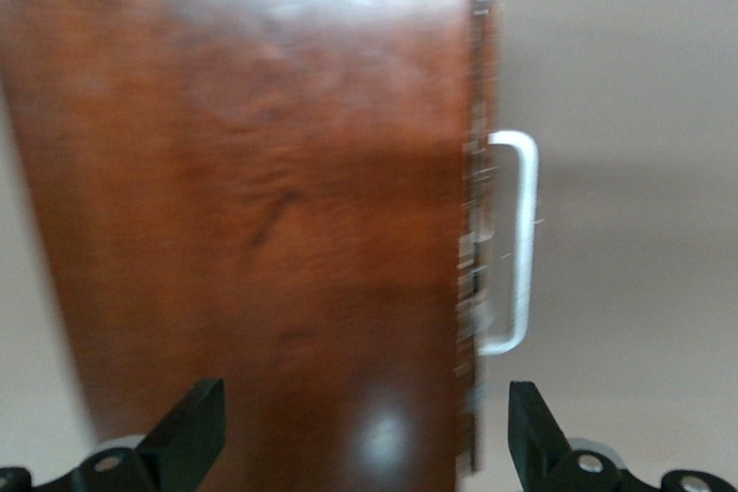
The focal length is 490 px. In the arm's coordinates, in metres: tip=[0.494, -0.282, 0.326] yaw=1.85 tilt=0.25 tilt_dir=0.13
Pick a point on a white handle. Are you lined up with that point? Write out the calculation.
White handle: pixel (496, 346)
Going straight down, the gripper lands at: (387, 246)
Error right in the image ≈ 0.104 m
Error up in the image ≈ -0.212 m
Image right, in the arm's axes = (cos(yaw), sin(yaw)) = (cos(1.85), sin(1.85)) = (-0.276, 0.961)
Image up, in the arm's axes = (-sin(yaw), cos(yaw)) = (-0.961, -0.276)
Move = error right × image right + error up × image up = 0.104 × (-0.276, 0.961) + (-0.212) × (-0.961, -0.276) = (0.175, 0.158) m
New position = tip + move = (0.494, -0.282) + (0.175, 0.158) = (0.669, -0.124) m
Distance to move = √(0.175² + 0.158²) = 0.236 m
Lined up (within 0.02 m)? 0.236 ≥ 0.02, so no
